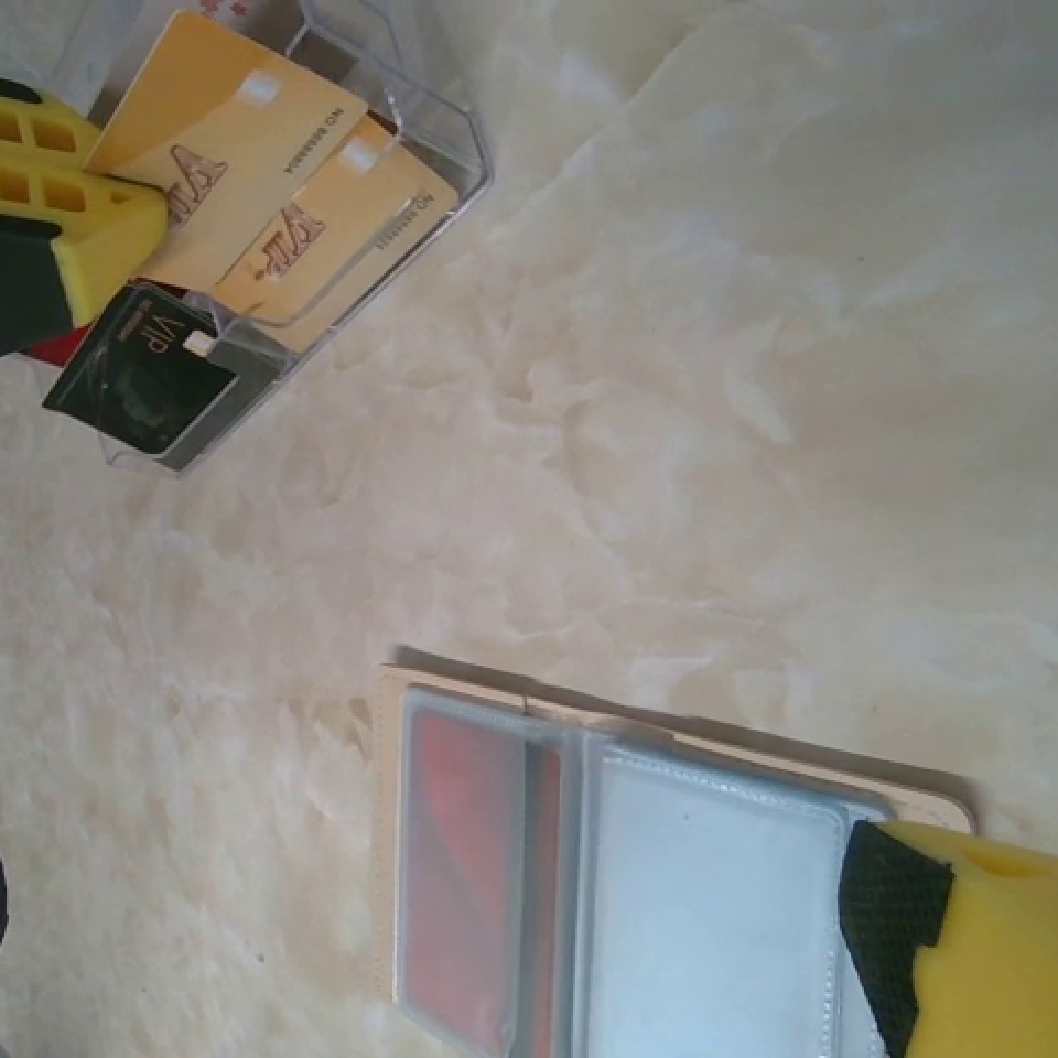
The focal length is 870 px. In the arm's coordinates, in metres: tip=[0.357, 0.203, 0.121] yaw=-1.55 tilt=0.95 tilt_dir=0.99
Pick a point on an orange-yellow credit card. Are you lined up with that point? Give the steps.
Orange-yellow credit card: pixel (210, 133)
Where the gripper would land if lowered straight down: (855, 730)
Gap right in the image ≈ -0.124 m
Gap up in the image ≈ 0.141 m
Image right, in the arm's axes = (cos(yaw), sin(yaw)) = (cos(-1.55), sin(-1.55)) = (0.021, -1.000)
Image up, in the arm's axes = (-sin(yaw), cos(yaw)) = (1.000, 0.021)
Move = gap right × image right + gap up × image up = -0.124 × (0.021, -1.000) + 0.141 × (1.000, 0.021) = (0.138, 0.127) m
Target = tip + move = (0.357, 0.203) + (0.138, 0.127) = (0.495, 0.330) m
Length of the move = √(0.138² + 0.127²) = 0.188 m
Lined up (within 0.02 m)? 0.188 ≥ 0.02, so no
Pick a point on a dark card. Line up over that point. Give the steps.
Dark card: pixel (144, 375)
Where the gripper would land if lowered straight down: (855, 730)
Gap right in the image ≈ -0.229 m
Gap up in the image ≈ 0.101 m
Image right, in the arm's axes = (cos(yaw), sin(yaw)) = (cos(-1.55), sin(-1.55)) = (0.021, -1.000)
Image up, in the arm's axes = (-sin(yaw), cos(yaw)) = (1.000, 0.021)
Move = gap right × image right + gap up × image up = -0.229 × (0.021, -1.000) + 0.101 × (1.000, 0.021) = (0.096, 0.231) m
Target = tip + move = (0.357, 0.203) + (0.096, 0.231) = (0.453, 0.434) m
Length of the move = √(0.096² + 0.231²) = 0.250 m
Lined up already (within 0.02 m)? 0.250 ≥ 0.02, so no
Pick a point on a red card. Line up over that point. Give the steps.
Red card: pixel (474, 871)
Where the gripper would land if lowered straight down: (855, 730)
Gap right in the image ≈ -0.096 m
Gap up in the image ≈ -0.050 m
Image right, in the arm's axes = (cos(yaw), sin(yaw)) = (cos(-1.55), sin(-1.55)) = (0.021, -1.000)
Image up, in the arm's axes = (-sin(yaw), cos(yaw)) = (1.000, 0.021)
Move = gap right × image right + gap up × image up = -0.096 × (0.021, -1.000) + (-0.050) × (1.000, 0.021) = (-0.052, 0.095) m
Target = tip + move = (0.357, 0.203) + (-0.052, 0.095) = (0.305, 0.298) m
Length of the move = √((-0.052)² + 0.095²) = 0.108 m
Lined up already (within 0.02 m)? 0.108 ≥ 0.02, so no
